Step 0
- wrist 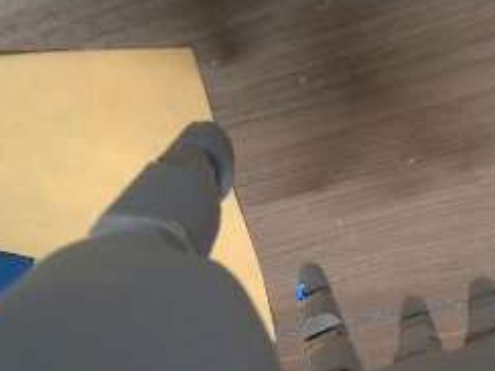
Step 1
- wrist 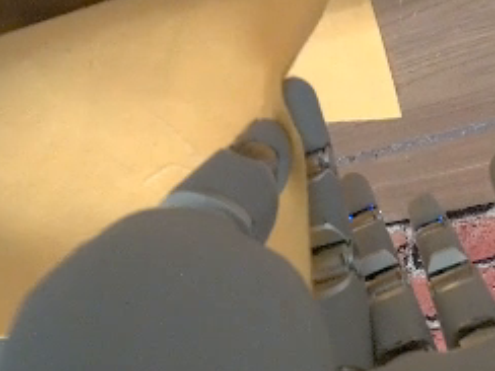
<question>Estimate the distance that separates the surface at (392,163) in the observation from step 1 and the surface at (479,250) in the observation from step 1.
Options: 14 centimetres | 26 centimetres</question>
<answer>26 centimetres</answer>
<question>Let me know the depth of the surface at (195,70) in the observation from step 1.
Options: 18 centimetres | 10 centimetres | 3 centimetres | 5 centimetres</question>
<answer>18 centimetres</answer>
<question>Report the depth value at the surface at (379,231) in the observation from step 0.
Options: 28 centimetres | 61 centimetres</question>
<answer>28 centimetres</answer>
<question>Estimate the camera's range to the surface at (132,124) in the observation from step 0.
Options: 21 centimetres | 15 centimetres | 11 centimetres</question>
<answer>21 centimetres</answer>
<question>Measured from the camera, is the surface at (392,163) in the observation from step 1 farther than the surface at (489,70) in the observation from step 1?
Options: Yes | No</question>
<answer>Yes</answer>
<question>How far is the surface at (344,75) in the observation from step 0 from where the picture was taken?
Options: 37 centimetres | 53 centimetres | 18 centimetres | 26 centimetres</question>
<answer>18 centimetres</answer>
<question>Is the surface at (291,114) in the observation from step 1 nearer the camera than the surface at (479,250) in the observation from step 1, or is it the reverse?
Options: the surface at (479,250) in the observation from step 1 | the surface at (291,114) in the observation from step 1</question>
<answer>the surface at (291,114) in the observation from step 1</answer>
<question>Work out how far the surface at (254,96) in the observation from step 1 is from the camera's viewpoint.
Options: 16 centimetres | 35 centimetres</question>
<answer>16 centimetres</answer>
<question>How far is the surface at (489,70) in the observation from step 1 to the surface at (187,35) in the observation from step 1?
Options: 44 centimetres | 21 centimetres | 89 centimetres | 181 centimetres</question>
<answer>21 centimetres</answer>
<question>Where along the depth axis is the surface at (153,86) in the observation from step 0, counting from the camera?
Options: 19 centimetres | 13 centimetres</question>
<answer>19 centimetres</answer>
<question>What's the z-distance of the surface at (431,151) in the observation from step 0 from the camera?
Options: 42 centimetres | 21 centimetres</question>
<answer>21 centimetres</answer>
